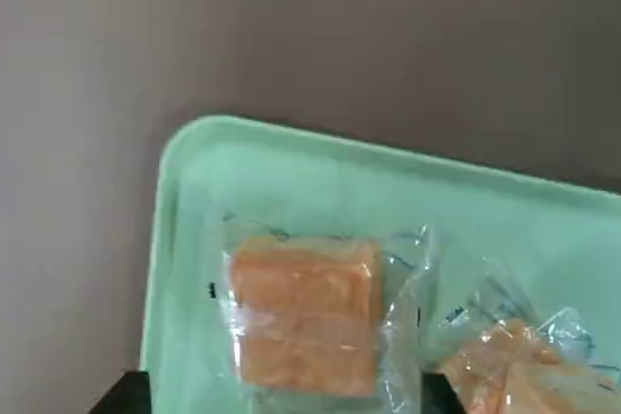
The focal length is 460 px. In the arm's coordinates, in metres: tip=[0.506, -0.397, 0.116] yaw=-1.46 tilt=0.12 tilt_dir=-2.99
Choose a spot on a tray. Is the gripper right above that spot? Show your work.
Tray: pixel (608, 254)
Spot straight below the gripper: (297, 301)
Error right in the picture ≈ 0.177 m
Error up in the picture ≈ 0.009 m
Picture right, in the arm's axes = (cos(yaw), sin(yaw)) = (cos(-1.46), sin(-1.46)) = (0.111, -0.994)
Picture up, in the arm's axes = (-sin(yaw), cos(yaw)) = (0.994, 0.111)
Move = error right × picture right + error up × picture up = 0.177 × (0.111, -0.994) + 0.009 × (0.994, 0.111) = (0.029, -0.175) m
New position = tip + move = (0.506, -0.397) + (0.029, -0.175) = (0.535, -0.572) m
Length of the move = √(0.029² + (-0.175)²) = 0.177 m
Lined up (within 0.02 m)? 0.177 ≥ 0.02, so no
